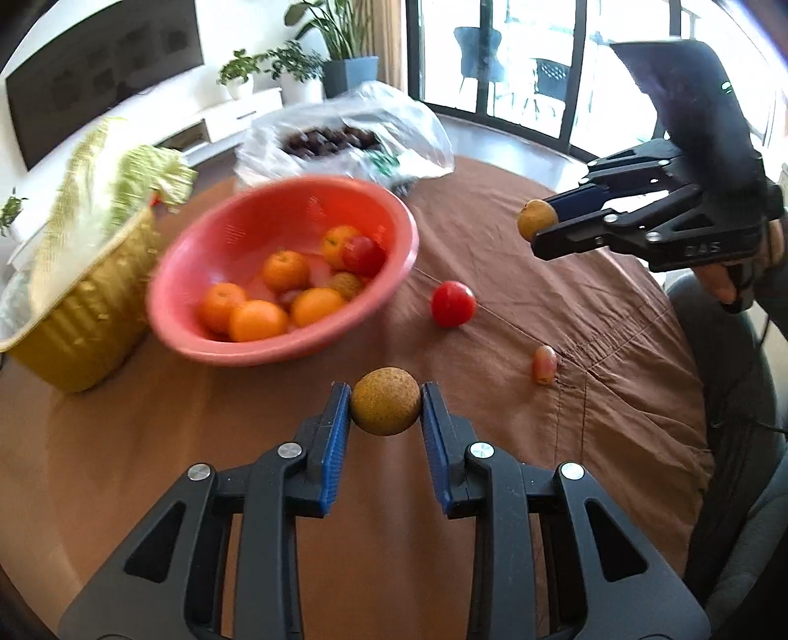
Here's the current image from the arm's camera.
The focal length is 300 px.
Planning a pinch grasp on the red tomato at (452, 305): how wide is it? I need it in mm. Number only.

30

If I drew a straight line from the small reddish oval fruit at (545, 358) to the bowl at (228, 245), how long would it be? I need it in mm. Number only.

268

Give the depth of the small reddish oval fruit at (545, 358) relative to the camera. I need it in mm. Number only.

175

